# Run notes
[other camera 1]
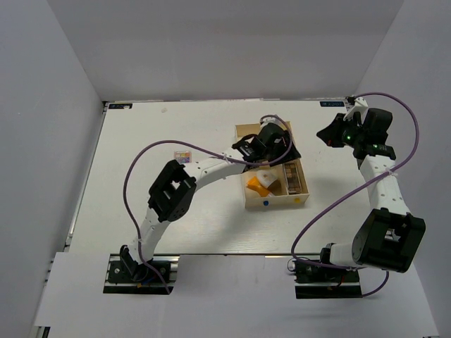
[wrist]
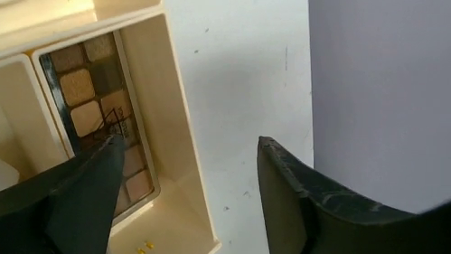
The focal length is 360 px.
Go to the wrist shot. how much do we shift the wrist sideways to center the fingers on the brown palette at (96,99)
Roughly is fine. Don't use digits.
Sixty-one millimetres left.
